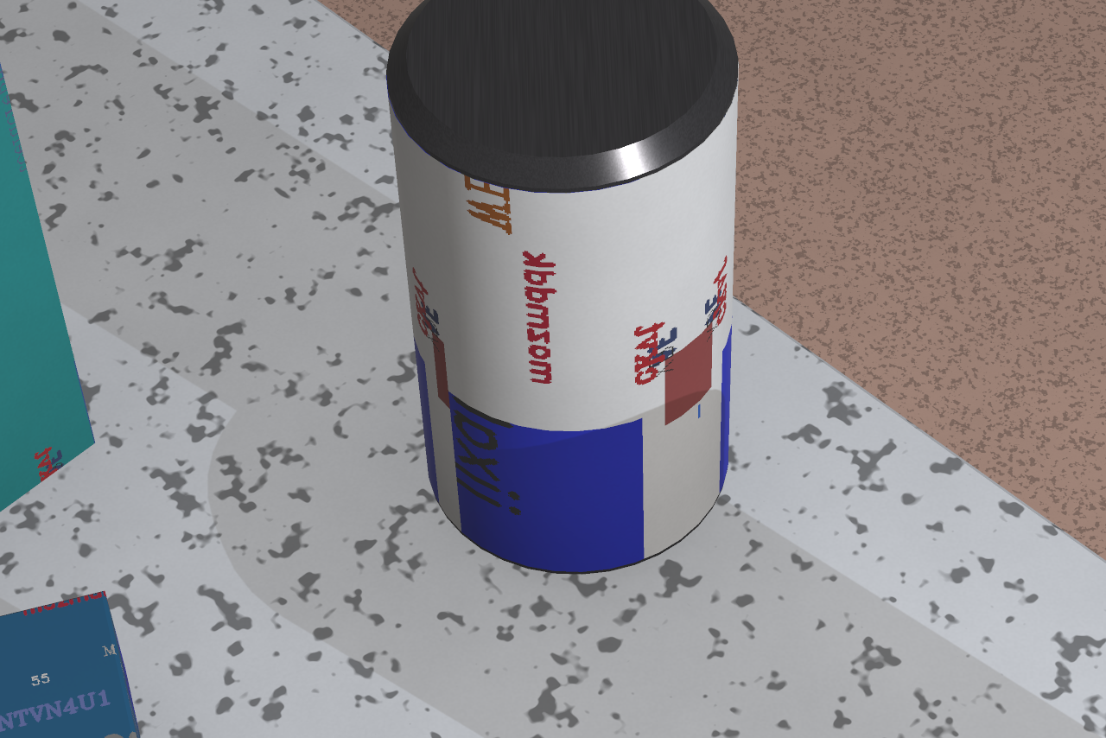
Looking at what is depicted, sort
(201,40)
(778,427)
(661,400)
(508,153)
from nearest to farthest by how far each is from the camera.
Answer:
(508,153) → (661,400) → (778,427) → (201,40)

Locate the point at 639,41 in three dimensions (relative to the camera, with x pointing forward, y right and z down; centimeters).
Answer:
(49.8, 1.6, -6.1)

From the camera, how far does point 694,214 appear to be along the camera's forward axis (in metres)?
0.50

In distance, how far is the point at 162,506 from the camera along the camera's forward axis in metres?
0.58

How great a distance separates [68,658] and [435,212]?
0.379ft

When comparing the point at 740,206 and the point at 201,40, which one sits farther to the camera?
the point at 740,206

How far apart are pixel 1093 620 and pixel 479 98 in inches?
6.91

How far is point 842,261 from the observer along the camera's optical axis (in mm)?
1460

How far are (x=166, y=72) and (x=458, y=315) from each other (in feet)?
0.64

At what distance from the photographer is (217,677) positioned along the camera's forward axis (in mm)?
554

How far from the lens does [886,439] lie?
23.27 inches

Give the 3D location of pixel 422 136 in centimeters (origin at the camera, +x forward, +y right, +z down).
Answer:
(48.8, -2.4, -4.2)

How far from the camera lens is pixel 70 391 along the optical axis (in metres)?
0.58

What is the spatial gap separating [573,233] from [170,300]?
0.17m

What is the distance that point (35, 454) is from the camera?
1.913 feet

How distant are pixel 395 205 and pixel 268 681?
0.14 meters

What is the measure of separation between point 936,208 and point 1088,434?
177 mm

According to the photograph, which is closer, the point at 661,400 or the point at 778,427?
the point at 661,400

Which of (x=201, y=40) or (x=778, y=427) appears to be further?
(x=201, y=40)

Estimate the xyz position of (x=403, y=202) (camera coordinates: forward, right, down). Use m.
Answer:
(0.512, -0.029, -0.032)

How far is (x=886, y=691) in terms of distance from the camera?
1.793 ft

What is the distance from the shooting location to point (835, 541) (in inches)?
22.54

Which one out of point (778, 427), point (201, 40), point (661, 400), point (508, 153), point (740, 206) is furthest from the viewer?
point (740, 206)
